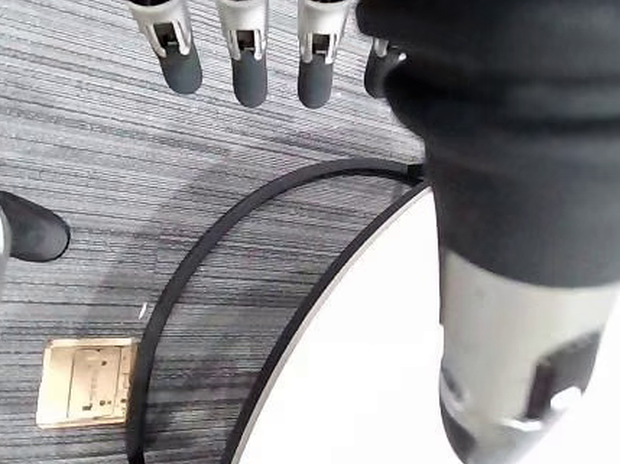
camera proximity the surface at (168, 388) vs the surface at (35, 201)	surface at (35, 201)
the surface at (587, 370) depth estimate (centimetres)	7.7
depth at the surface at (166, 328) (centimetres)	57.1
more distant of the surface at (320, 247) / the surface at (444, 370)	surface at (320, 247)
